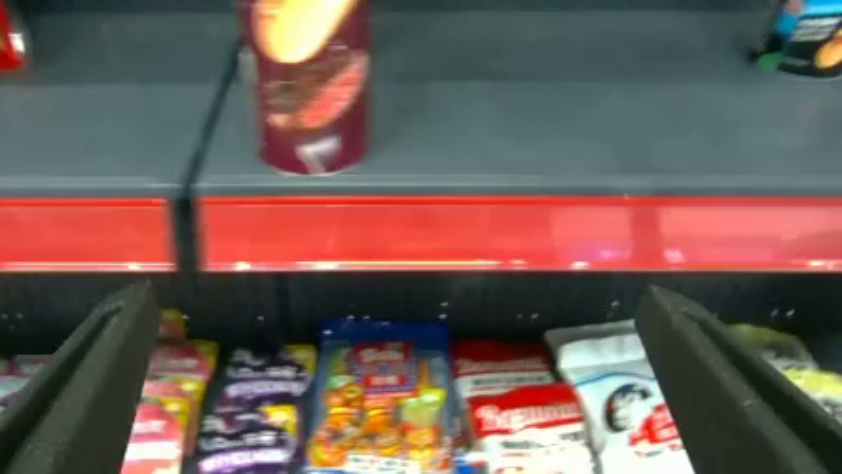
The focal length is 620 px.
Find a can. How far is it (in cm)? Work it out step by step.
Location: (304, 16)
Edges: (256, 77), (368, 77)
Size in pixels = 368 - 256 = 112 px
Real size: about 5.7 cm
Depth = focal length * real size / size in pixels = 620 * 5.7 / 112 = 31.6 cm
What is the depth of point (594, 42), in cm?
49.7
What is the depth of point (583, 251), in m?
0.338
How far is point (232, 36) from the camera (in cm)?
50.9
